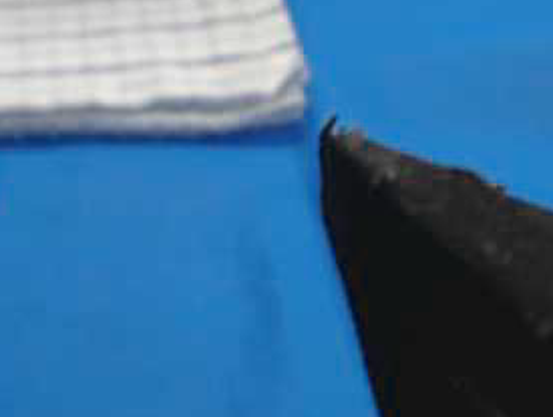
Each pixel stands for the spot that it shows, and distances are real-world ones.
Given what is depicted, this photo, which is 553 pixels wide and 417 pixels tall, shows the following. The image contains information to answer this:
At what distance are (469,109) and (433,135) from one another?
0.078 ft

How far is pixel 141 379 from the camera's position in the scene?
1.352 feet

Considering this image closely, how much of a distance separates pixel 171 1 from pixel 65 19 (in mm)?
48

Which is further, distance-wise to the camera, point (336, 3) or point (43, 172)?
point (336, 3)

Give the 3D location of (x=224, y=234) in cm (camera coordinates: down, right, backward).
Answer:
(0.9, -1.9, -46.2)

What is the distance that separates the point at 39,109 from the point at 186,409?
14.4 cm

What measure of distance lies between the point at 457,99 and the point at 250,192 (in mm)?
103

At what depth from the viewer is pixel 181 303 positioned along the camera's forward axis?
437 millimetres

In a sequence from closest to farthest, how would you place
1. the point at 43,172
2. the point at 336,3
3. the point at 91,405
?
the point at 91,405, the point at 43,172, the point at 336,3

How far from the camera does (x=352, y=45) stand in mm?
550

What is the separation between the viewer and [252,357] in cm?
42.2

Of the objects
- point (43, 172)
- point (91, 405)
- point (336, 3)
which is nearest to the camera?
point (91, 405)

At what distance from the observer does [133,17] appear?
542 mm

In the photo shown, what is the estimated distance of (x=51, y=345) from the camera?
1.373 feet

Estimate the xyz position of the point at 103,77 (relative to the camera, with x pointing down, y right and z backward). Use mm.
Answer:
(-52, -69, -506)

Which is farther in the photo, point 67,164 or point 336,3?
point 336,3

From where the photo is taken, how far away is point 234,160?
0.492 m

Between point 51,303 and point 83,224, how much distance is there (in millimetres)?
39

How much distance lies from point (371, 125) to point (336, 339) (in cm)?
11.1

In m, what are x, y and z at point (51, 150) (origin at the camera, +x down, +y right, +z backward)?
(-0.022, -0.086, -0.487)

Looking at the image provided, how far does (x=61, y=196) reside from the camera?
470 mm

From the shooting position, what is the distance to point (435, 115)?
1.703 ft
